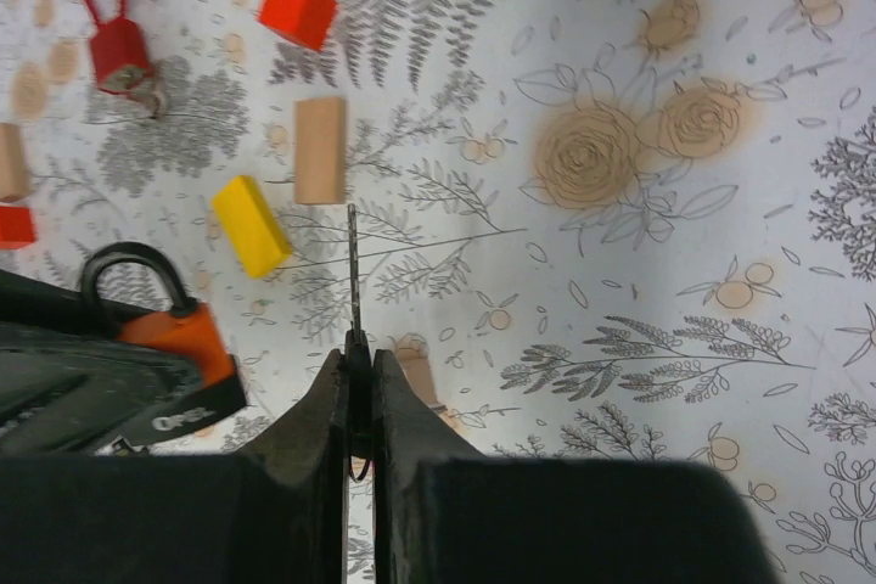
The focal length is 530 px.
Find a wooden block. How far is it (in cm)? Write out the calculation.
Pixel: (319, 112)
Opposite edges: (320, 99), (320, 203)
Span in the image = 203 - 99 = 104 px
Actual span ≈ 5.0 cm
Distance from the camera = focal length × actual span / span in the image = 530 × 5.0 / 104 = 25.5 cm
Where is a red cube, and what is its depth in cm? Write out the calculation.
Pixel: (4, 222)
Opposite edges: (6, 206), (6, 248)
Span in the image = 248 - 206 = 42 px
Actual span ≈ 2.9 cm
Distance from the camera = focal length × actual span / span in the image = 530 × 2.9 / 42 = 36.6 cm
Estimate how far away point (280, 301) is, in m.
0.286
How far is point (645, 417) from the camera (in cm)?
21.4
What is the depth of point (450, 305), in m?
0.246
